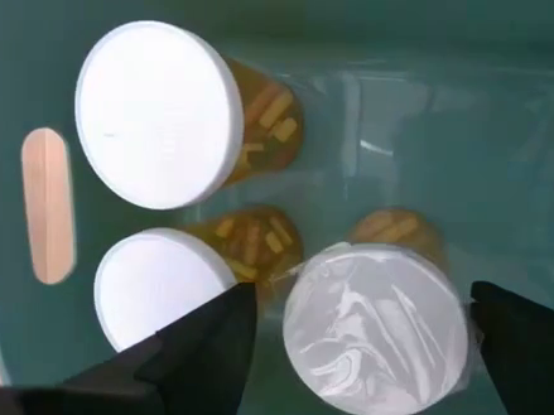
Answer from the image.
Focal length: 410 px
1. When laying out callouts, which side of the large cap at 158,114, right or left, is nearer the gripper?
right
2. If y counts upward from the bottom of the image, does min(y of the smaller cap at 159,289, y of the large cap at 158,114) equal the y of the smaller cap at 159,289?
yes
